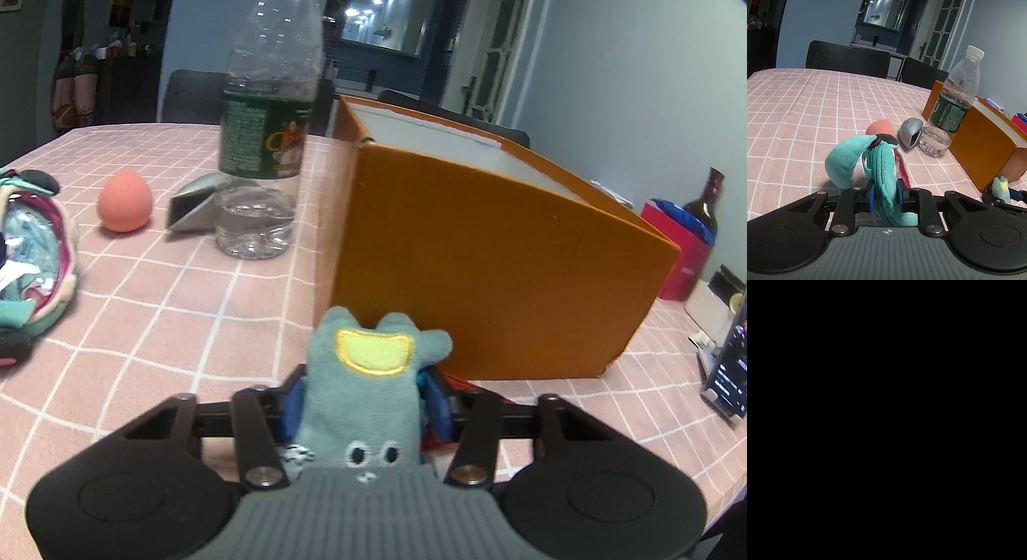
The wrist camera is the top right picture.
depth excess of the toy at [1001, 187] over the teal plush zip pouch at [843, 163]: 0.08 meters.
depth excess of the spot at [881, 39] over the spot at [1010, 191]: 1.94 meters.
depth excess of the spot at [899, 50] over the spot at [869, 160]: 2.09 meters.
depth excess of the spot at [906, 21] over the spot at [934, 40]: 0.43 meters.
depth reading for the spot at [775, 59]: 1.44 meters.
